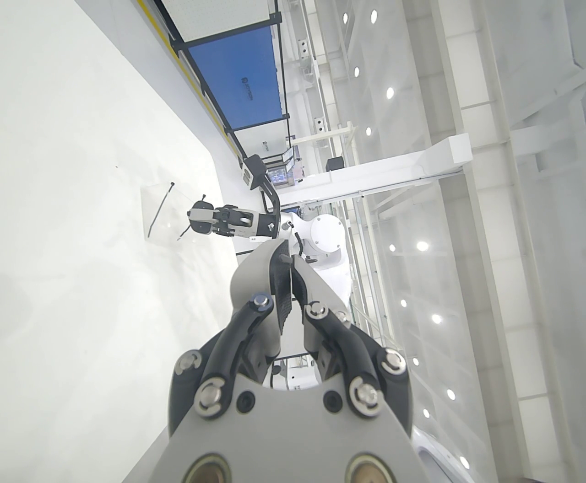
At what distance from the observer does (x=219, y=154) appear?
193.3 cm

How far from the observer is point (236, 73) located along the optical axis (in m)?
1.641

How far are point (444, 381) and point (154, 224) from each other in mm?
4826

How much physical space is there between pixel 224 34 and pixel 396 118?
119.43 inches

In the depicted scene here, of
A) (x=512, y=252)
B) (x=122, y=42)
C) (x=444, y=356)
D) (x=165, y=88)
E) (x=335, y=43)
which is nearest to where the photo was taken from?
(x=122, y=42)

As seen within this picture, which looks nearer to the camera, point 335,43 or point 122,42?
point 122,42

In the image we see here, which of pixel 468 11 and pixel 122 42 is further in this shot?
pixel 468 11

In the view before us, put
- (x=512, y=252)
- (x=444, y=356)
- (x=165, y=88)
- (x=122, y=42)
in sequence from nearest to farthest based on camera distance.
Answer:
1. (x=122, y=42)
2. (x=165, y=88)
3. (x=512, y=252)
4. (x=444, y=356)

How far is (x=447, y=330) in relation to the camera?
128.00 inches

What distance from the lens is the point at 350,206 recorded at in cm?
448.4

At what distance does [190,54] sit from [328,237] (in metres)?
1.930

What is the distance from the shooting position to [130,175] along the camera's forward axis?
12.00 inches

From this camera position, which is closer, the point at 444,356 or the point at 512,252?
the point at 512,252

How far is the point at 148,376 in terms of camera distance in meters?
0.263

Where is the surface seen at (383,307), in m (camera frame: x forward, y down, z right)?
(4.462, 1.324, 2.091)

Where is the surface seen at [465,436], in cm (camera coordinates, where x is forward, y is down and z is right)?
(323.4, 301.0, 281.1)

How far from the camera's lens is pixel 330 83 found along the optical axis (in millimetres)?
4039

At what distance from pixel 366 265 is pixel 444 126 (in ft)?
8.858

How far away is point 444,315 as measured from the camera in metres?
3.268

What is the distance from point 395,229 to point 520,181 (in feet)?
5.610

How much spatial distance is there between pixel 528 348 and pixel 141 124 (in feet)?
13.056

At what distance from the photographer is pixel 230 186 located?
81.05 inches

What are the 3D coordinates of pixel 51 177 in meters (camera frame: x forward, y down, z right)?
(0.201, -0.068, -0.233)
